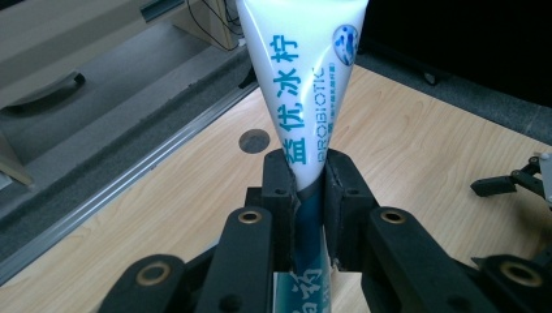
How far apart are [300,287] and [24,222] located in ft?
4.70

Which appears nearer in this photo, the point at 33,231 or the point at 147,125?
the point at 33,231

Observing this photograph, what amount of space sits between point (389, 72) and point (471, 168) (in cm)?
119.8

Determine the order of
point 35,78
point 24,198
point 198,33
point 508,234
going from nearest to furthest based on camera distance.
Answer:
point 508,234, point 35,78, point 24,198, point 198,33

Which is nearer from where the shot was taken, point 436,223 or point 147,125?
point 436,223

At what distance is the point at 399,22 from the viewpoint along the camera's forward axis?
4.019ft

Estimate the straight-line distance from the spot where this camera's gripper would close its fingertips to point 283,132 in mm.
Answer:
30

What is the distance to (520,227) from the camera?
32.6cm

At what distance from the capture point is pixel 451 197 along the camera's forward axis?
35.6 centimetres

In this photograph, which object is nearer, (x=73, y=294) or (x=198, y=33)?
(x=73, y=294)

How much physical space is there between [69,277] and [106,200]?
0.88 meters

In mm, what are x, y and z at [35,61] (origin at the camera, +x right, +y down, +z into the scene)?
(-879, -345, 1028)

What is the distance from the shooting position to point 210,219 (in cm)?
37.1

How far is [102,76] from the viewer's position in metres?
1.63

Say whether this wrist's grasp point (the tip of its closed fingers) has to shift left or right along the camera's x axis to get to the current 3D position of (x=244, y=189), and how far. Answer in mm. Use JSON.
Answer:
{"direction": "left", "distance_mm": 53}

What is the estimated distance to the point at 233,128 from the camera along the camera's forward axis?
464mm

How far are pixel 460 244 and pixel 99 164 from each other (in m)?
1.35

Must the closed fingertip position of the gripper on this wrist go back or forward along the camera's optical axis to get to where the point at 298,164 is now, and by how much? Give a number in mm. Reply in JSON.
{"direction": "back", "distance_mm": 22}

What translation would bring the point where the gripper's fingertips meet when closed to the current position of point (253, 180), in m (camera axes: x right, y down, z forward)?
(-0.041, 0.028, 0.287)

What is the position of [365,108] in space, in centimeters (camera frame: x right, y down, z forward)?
(14.8, -7.7, 46.0)

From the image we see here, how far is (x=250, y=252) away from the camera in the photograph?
0.194 ft

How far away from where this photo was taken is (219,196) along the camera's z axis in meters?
0.39

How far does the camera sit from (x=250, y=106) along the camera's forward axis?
49.1 cm

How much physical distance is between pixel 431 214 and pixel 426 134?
13.0 cm

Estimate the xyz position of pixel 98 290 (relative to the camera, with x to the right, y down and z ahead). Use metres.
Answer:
(-0.209, 0.159, 0.331)

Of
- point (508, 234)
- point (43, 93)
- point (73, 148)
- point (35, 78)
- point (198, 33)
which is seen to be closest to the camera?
point (508, 234)

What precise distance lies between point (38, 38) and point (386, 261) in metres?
1.36
